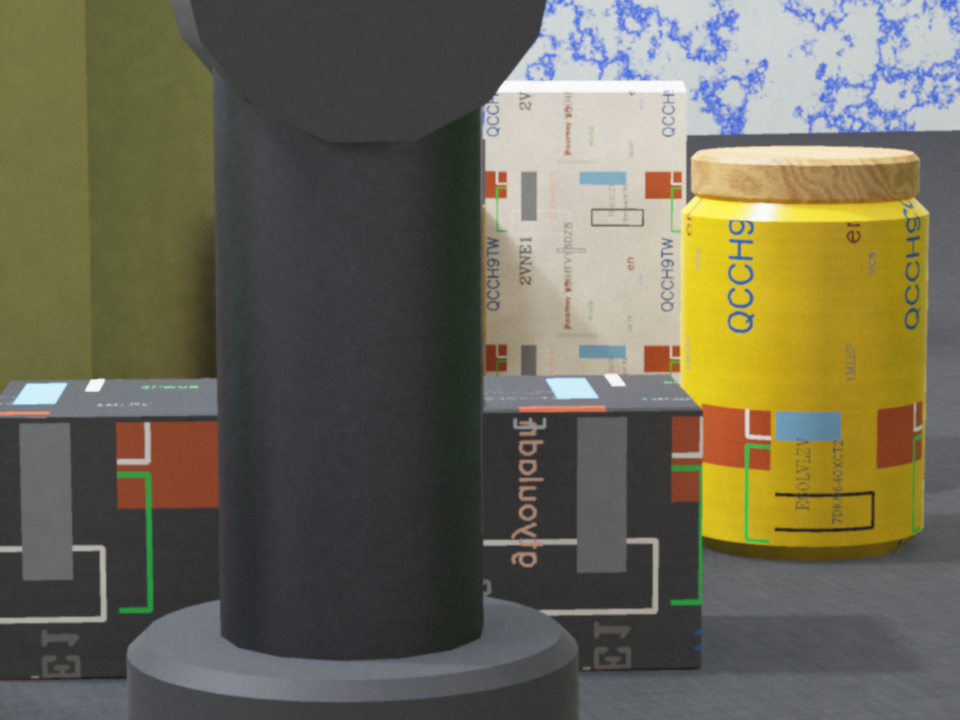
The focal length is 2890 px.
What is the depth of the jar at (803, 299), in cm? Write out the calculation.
Physical size ≈ 13.8 cm
Opposite edges: (802, 560), (805, 147)
Size in pixels = sqrt((805 - 802)^2 + (560 - 147)^2) = 413 px
Distance from the camera = focal length * physical size / size in pixels = 2890 * 13.8 / 413 = 96.6 cm
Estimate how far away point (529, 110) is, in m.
1.070
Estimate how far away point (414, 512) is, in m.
0.662
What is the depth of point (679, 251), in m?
1.073
